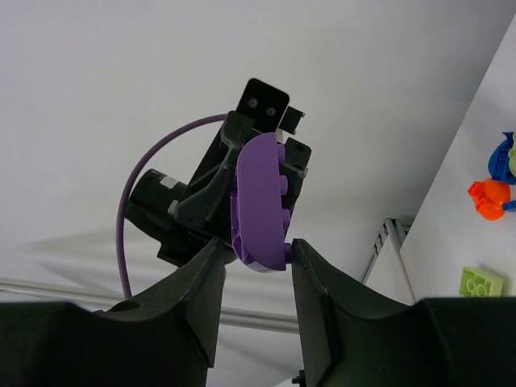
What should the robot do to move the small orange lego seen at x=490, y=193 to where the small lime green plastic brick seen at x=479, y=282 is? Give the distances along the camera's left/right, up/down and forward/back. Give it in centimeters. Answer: Left by 1.8 centimeters, down by 8.9 centimeters and back by 1.1 centimeters
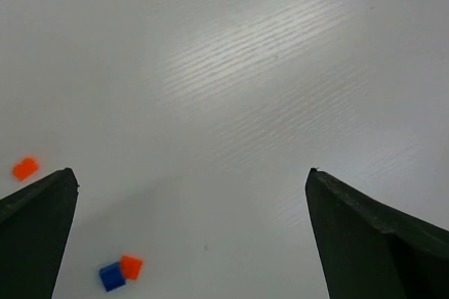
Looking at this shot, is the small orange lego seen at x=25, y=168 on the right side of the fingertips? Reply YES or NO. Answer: NO
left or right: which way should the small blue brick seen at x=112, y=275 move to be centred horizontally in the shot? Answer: Right
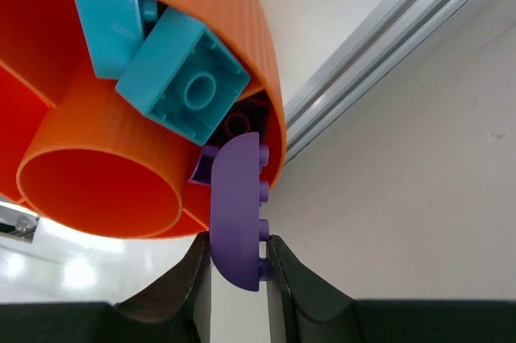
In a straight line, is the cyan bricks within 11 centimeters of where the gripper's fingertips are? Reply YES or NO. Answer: YES
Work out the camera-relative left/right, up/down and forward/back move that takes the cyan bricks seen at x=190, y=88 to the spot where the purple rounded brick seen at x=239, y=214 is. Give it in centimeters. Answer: Right by 1.5 centimeters, down by 4.2 centimeters and forward by 2.0 centimeters
